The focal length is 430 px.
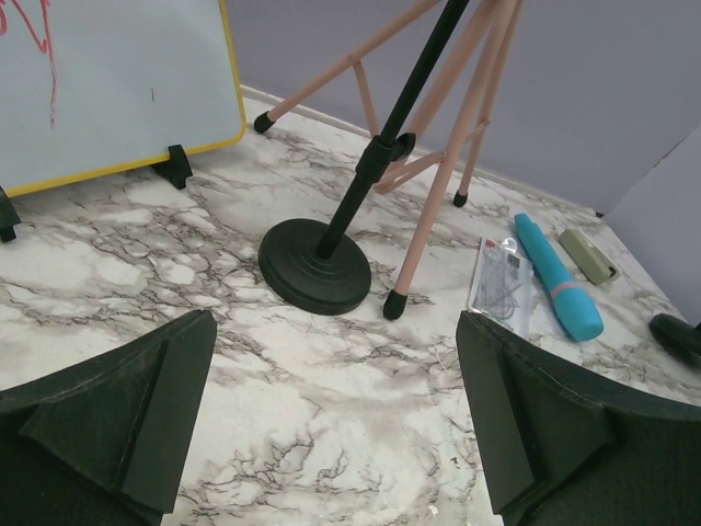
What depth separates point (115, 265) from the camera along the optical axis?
0.327m

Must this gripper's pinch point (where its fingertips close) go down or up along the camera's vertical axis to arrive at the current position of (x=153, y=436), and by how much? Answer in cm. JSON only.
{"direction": "down", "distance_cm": 2.2}

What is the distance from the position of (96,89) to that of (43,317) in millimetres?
184

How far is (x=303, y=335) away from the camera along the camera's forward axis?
35.9 cm

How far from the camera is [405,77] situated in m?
0.653

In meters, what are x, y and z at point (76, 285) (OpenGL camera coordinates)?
(-0.197, -0.012, -0.302)

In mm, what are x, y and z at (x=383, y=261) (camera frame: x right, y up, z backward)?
(33, 8, -476)

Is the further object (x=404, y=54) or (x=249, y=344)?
(x=404, y=54)

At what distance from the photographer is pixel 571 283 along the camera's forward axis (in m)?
0.551

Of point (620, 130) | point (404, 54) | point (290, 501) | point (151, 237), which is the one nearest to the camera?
point (290, 501)

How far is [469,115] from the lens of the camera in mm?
372

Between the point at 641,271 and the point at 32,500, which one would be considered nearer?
the point at 32,500

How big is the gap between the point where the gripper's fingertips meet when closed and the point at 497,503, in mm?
72

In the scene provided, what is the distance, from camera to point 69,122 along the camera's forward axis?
324mm

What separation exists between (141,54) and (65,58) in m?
0.063

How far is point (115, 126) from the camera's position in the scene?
353 mm

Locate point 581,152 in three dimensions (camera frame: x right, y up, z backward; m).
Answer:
(0.431, 0.219, -0.809)

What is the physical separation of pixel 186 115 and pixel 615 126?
2.445ft

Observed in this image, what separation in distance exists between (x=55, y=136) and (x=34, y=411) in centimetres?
33.0

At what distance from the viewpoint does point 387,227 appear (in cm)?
52.3

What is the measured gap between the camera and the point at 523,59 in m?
0.661

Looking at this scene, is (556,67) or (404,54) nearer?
(404,54)

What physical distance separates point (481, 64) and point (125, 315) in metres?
0.347

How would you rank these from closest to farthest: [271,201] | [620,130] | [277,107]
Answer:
[271,201] → [277,107] → [620,130]

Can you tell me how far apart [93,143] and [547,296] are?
544 mm

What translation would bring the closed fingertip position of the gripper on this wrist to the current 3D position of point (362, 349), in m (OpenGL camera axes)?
(0.014, -0.052, -0.228)

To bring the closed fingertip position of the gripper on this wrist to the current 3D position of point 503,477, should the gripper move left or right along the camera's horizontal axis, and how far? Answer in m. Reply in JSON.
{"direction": "right", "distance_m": 0.043}
